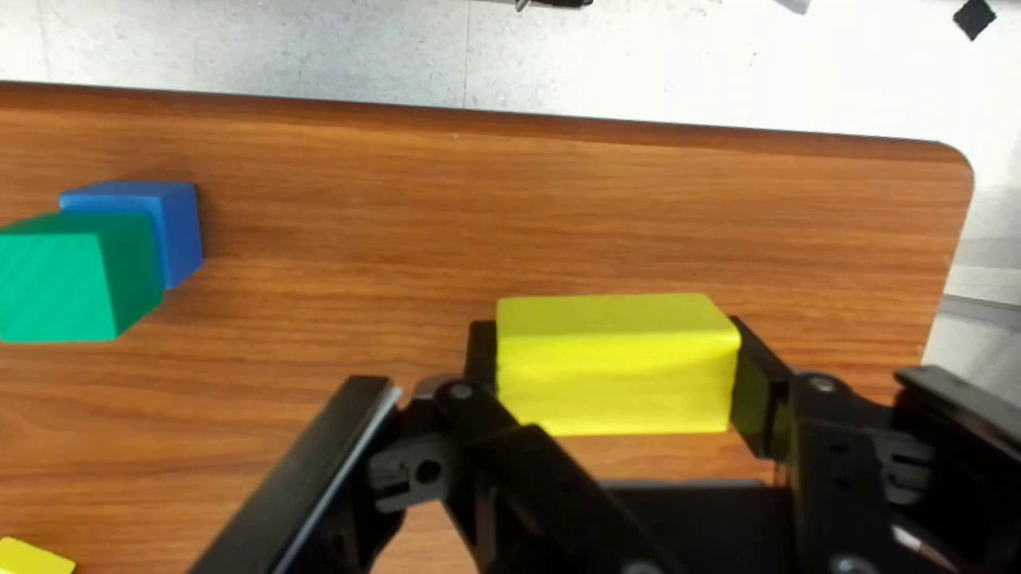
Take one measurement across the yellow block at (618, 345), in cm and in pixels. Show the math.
Real size ≈ 3.9 cm
Edge pixels: (617, 295), (620, 434)
Size in the image = sqrt((620 - 617)^2 + (434 - 295)^2) = 139 px
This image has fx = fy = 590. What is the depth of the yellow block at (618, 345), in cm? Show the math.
Distance from the camera = focal length * real size / size in the image = 590 * 3.9 / 139 = 16.6 cm
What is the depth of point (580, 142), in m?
0.212
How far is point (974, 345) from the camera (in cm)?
125.0
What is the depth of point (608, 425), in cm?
15.4
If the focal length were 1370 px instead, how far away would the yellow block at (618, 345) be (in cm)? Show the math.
Distance from the camera = focal length * real size / size in the image = 1370 * 3.9 / 139 = 38.4 cm
